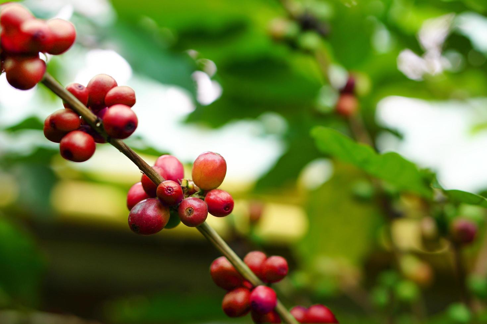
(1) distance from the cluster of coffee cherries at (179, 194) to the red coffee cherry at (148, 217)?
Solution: Best guess: 13 mm.
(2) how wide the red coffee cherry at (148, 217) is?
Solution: 12 mm or so.
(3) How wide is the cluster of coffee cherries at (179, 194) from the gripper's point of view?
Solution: That'd be about 39 mm.
